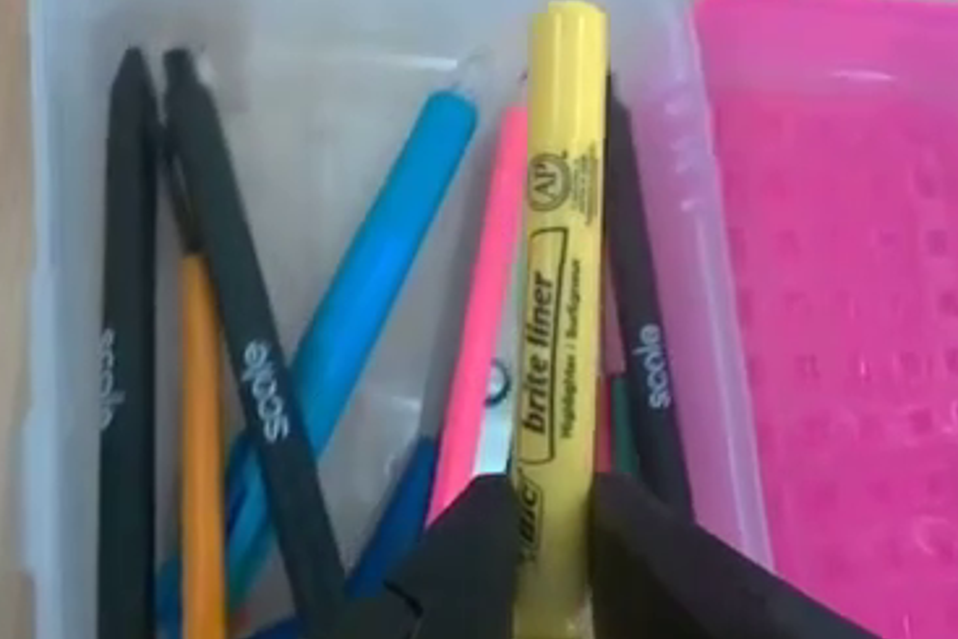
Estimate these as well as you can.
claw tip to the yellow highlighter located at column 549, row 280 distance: 30 millimetres.
